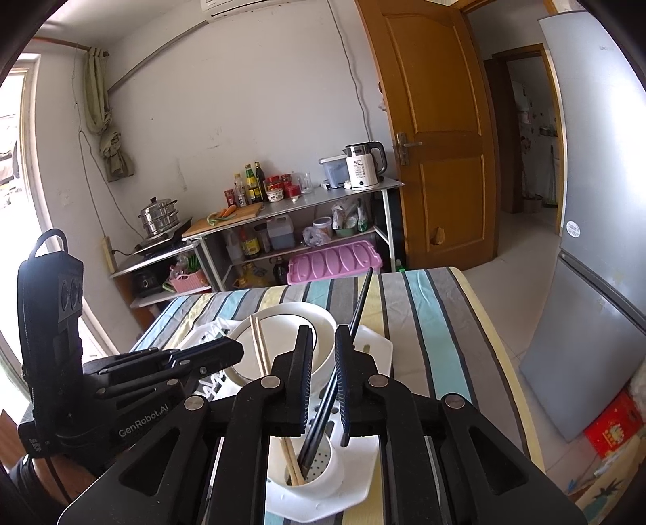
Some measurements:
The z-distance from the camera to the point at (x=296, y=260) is 160 cm.
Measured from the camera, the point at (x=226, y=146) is 140 cm away.
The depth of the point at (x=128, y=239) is 141 cm.
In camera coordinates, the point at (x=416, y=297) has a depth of 44 cm.
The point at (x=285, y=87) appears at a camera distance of 127 cm.
